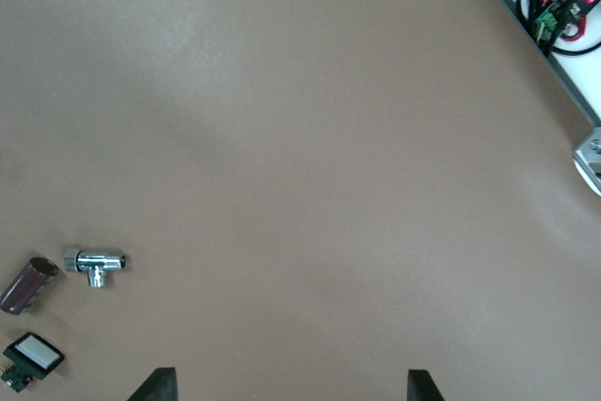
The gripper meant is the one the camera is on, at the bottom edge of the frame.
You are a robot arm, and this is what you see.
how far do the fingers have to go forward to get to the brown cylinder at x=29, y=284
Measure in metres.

0.253 m

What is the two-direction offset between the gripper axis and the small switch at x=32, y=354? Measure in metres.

left 0.304 m; down 0.085 m

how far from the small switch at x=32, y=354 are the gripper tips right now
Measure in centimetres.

40.8 cm

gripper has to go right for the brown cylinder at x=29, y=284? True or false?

false

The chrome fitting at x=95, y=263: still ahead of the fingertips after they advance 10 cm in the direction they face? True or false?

true

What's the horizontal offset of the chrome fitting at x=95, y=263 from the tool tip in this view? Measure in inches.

left 9.0 in

